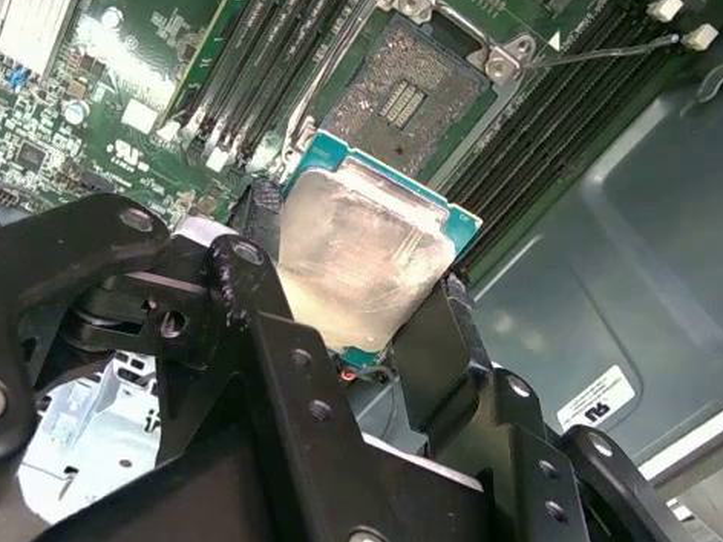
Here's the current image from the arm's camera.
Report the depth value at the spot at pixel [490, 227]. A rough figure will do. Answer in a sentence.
The depth is 0.31 m.
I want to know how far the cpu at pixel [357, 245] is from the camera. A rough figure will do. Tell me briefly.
Depth: 0.14 m.
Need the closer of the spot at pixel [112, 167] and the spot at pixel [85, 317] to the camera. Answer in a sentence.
The spot at pixel [85, 317] is the nearer one.
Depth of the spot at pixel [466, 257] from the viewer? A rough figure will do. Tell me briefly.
Around 0.31 m.
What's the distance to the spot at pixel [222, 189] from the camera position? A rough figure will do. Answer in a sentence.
The camera is 0.29 m from the spot at pixel [222, 189].
